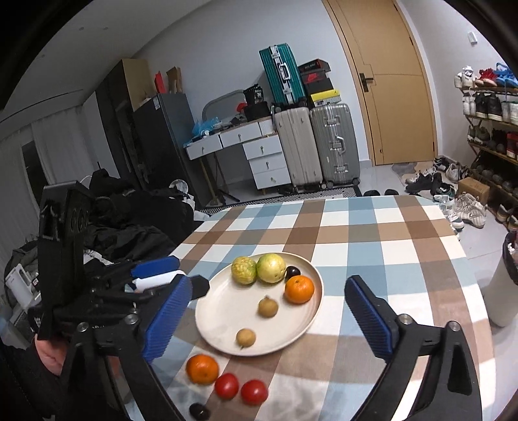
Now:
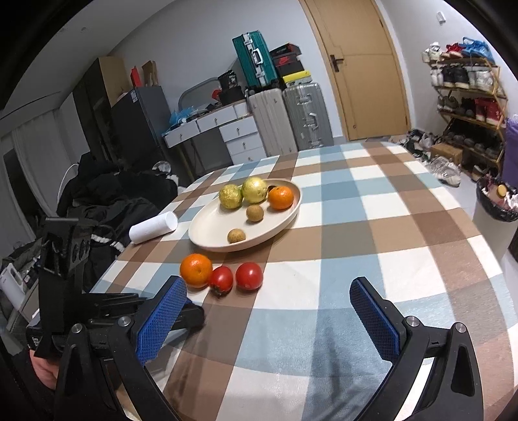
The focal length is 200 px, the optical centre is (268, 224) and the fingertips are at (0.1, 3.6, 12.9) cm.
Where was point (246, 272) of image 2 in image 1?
[252, 391]
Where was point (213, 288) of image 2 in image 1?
[218, 395]
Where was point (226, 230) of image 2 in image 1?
[235, 324]
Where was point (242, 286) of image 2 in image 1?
[247, 400]
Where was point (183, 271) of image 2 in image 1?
[190, 370]
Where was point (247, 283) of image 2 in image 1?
[252, 400]
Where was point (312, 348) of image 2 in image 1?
out of view
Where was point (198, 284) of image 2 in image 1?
[204, 383]
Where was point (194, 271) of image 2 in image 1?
[200, 375]
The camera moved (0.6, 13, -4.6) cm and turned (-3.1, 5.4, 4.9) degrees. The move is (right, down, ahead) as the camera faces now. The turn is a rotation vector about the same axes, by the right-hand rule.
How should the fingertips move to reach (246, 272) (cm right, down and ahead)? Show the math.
In image 1: (252, 391)
Lens distortion: too large to triangulate
Depth ≈ 22.0 cm
Right of the camera ≈ -2.5 cm
Down from the camera ≈ 5.5 cm
From the fingertips = (right, down, depth) - fingertips = (-2.5, 5.5, 22.0) - (0.1, 3.6, 12.9) = (-2.6, 1.9, 9.1) cm
Between the fingers? no
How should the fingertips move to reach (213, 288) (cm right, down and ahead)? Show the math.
In image 1: (218, 395)
Lens distortion: too large to triangulate
Depth ≈ 22.3 cm
Right of the camera ≈ -6.6 cm
Down from the camera ≈ 7.6 cm
From the fingertips = (right, down, depth) - fingertips = (-6.6, 7.6, 22.3) - (0.1, 3.6, 12.9) = (-6.7, 4.0, 9.4) cm
Between the fingers? no
